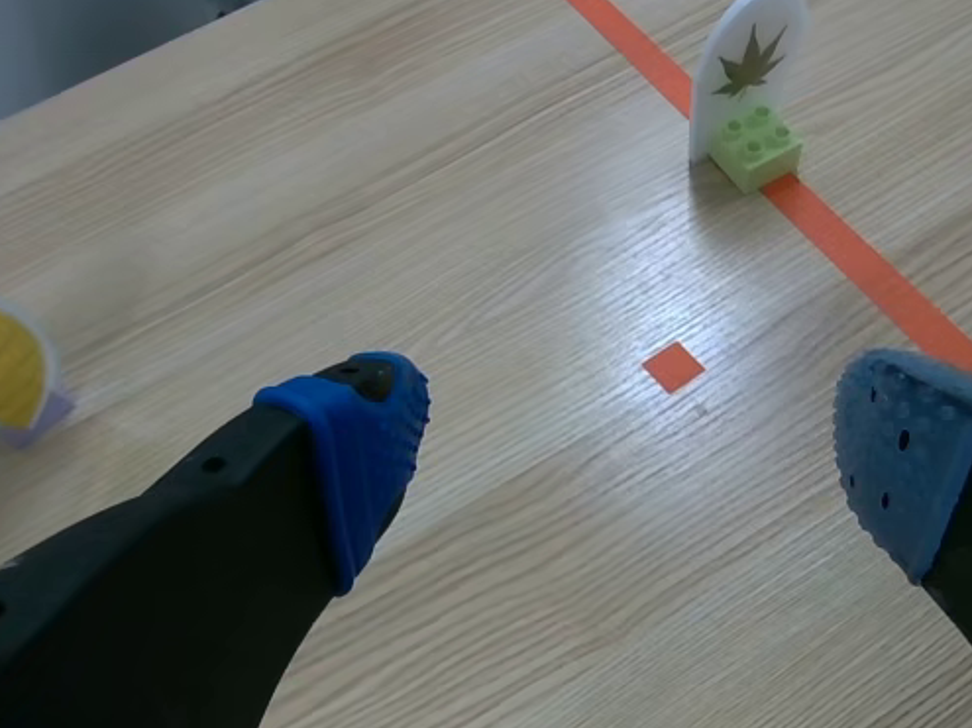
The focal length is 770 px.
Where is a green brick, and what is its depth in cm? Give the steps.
Location: (753, 148)
Endpoints: (729, 177), (785, 125)
Span in the image = sqrt((785 - 729)^2 + (177 - 125)^2) = 76 px
Real span ≈ 3.6 cm
Depth = focal length * real span / span in the image = 770 * 3.6 / 76 = 36.5 cm
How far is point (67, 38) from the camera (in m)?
0.787
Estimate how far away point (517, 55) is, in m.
0.456
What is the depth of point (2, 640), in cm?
6.1
